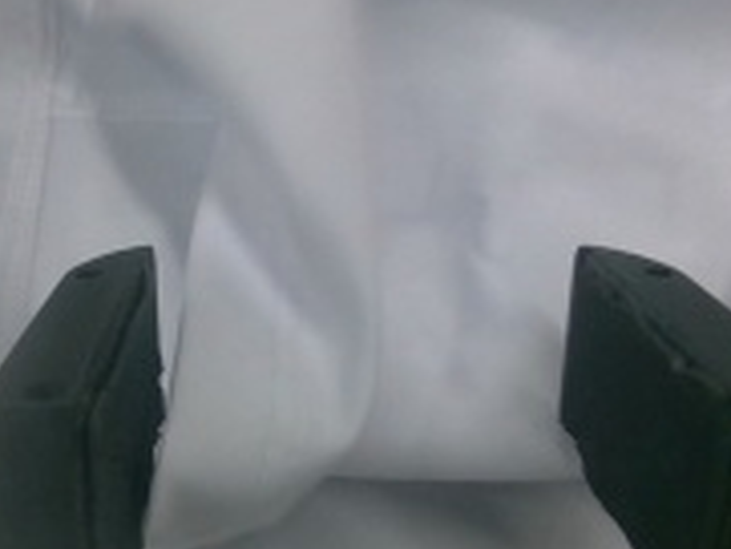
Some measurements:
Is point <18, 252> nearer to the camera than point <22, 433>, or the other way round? point <22, 433>
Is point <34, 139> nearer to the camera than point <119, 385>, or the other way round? point <119, 385>
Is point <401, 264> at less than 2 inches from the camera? No.
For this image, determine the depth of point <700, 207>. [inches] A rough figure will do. 5
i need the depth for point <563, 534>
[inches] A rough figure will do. 5
